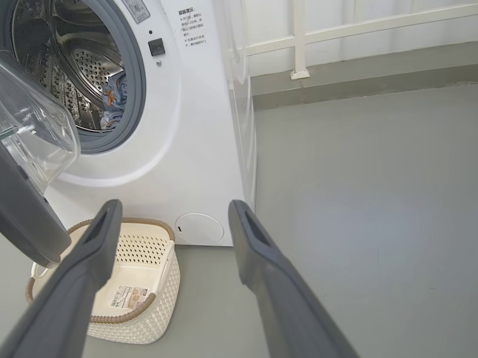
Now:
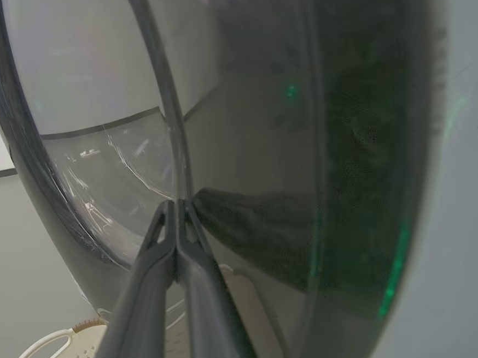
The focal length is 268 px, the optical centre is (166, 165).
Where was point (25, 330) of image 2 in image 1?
[30, 265]
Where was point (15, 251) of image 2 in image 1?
out of view
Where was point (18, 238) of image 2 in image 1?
out of view
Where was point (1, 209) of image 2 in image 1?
out of view
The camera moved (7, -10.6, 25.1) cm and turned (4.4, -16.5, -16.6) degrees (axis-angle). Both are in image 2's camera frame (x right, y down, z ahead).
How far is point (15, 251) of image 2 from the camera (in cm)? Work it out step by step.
Same point in image 1: out of view, so can't triangulate
Estimated depth ≈ 83.0 cm
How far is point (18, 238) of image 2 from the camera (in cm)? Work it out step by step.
Same point in image 1: out of view, so can't triangulate
Estimated depth ≈ 88.9 cm
